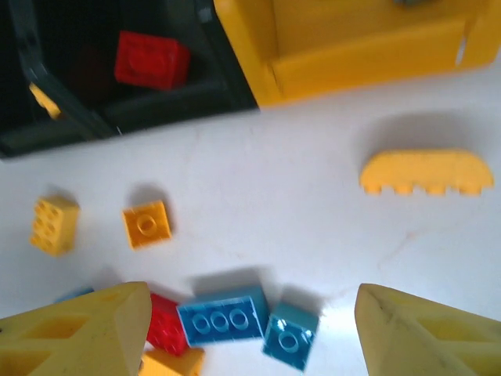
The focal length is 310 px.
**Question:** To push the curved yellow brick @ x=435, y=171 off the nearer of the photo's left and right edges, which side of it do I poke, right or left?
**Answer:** left

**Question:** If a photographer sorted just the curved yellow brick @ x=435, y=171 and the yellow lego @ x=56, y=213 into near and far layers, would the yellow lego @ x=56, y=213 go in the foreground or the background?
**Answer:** the background

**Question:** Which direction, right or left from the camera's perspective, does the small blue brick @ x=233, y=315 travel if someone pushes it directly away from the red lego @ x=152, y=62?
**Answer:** right

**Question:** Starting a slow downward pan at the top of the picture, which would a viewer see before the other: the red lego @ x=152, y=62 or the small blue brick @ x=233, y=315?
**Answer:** the red lego

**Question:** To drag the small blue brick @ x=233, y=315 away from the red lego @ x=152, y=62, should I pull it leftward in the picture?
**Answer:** no

